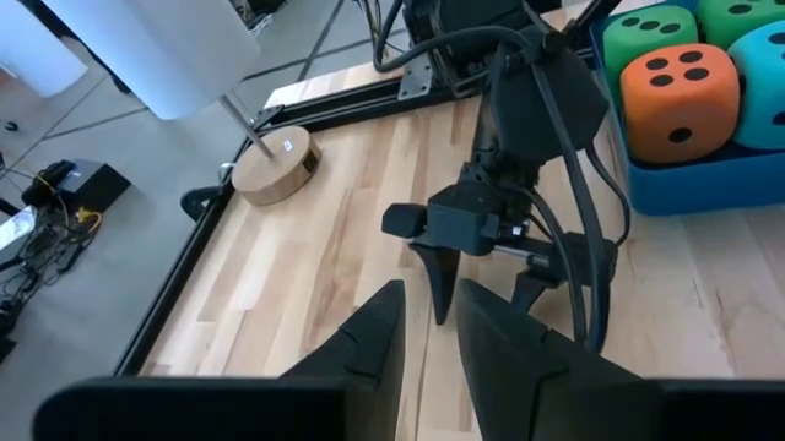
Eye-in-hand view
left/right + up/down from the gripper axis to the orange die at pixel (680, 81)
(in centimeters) right by 23.1 centimeters and up by 5.6 centimeters
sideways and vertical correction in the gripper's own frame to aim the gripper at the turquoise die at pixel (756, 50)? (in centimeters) right by 28.4 centimeters and up by 7.9 centimeters
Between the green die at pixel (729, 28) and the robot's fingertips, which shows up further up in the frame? the green die at pixel (729, 28)
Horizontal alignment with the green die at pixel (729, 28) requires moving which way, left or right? right
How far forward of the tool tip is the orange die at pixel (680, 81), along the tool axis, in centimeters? 26.1 centimeters
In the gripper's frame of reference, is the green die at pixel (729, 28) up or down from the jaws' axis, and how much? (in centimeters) up by 10.1 centimeters
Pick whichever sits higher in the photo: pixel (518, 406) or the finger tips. the finger tips
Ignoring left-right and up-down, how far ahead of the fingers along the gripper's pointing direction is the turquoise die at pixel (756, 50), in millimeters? 257 millimeters
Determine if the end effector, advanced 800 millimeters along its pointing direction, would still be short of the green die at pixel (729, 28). no
